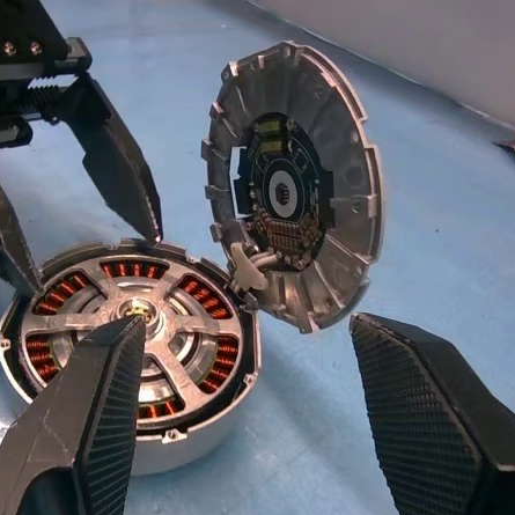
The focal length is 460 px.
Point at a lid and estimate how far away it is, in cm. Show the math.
Position in the image: (299, 207)
Edge pixels: (276, 45), (310, 331)
Size in the image = √((310 − 276)² + (331 − 45)²) = 288 px
Physical size ≈ 8.5 cm
Distance from the camera = focal length × physical size / size in the image = 460 × 8.5 / 288 = 13.6 cm
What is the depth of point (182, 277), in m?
0.185
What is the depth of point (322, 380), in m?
0.207
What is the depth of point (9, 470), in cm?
6.1
